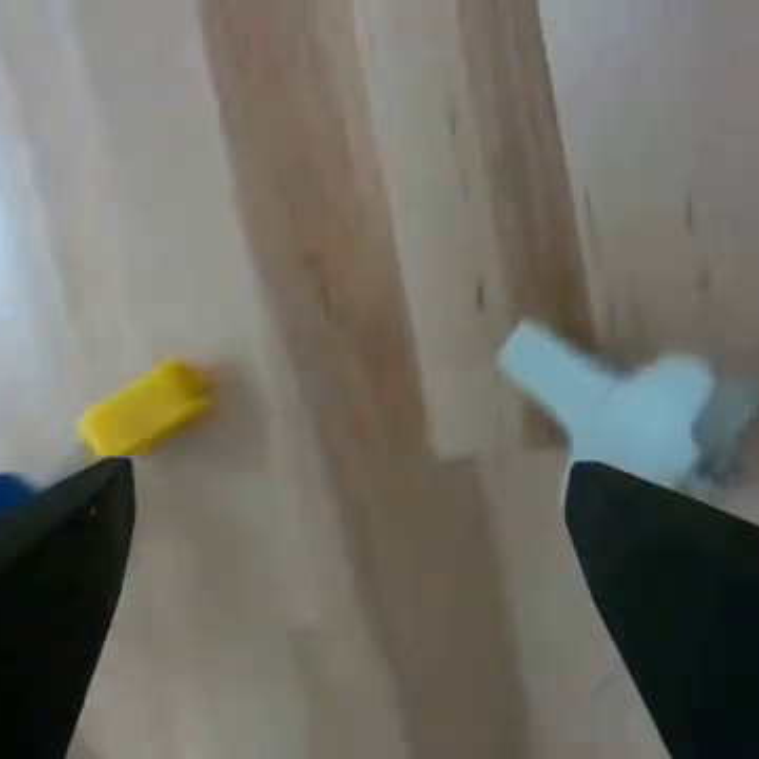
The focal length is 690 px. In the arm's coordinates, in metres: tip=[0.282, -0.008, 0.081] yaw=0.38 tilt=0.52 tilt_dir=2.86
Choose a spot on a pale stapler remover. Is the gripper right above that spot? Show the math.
Pale stapler remover: pixel (620, 399)
Spot straight below the gripper: (454, 446)
Error right in the image ~ 0.040 m
Error up in the image ~ 0.015 m
Image right, in the arm's axes = (cos(yaw), sin(yaw)) = (cos(0.38), sin(0.38)) = (0.929, 0.371)
Image up, in the arm's axes = (-sin(yaw), cos(yaw)) = (-0.371, 0.929)
Move = error right * image right + error up * image up = 0.040 * (0.929, 0.371) + 0.015 * (-0.371, 0.929) = (0.032, 0.029) m
Target = tip + move = (0.282, -0.008) + (0.032, 0.029) = (0.314, 0.021) m
Length of the move = sqrt(0.032**2 + 0.029**2) = 0.043 m
Lined up (within 0.02 m)? 0.043 >= 0.02, so no
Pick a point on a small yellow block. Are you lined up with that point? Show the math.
Small yellow block: pixel (142, 407)
Spot straight below the gripper: (454, 446)
Error right in the image ~ -0.087 m
Error up in the image ~ 0.010 m
Image right, in the arm's axes = (cos(yaw), sin(yaw)) = (cos(0.38), sin(0.38)) = (0.929, 0.371)
Image up, in the arm's axes = (-sin(yaw), cos(yaw)) = (-0.371, 0.929)
Move = error right * image right + error up * image up = -0.087 * (0.929, 0.371) + 0.010 * (-0.371, 0.929) = (-0.085, -0.023) m
Target = tip + move = (0.282, -0.008) + (-0.085, -0.023) = (0.197, -0.031) m
Length of the move = sqrt((-0.085)**2 + (-0.023)**2) = 0.088 m
Lined up (within 0.02 m)? 0.088 >= 0.02, so no
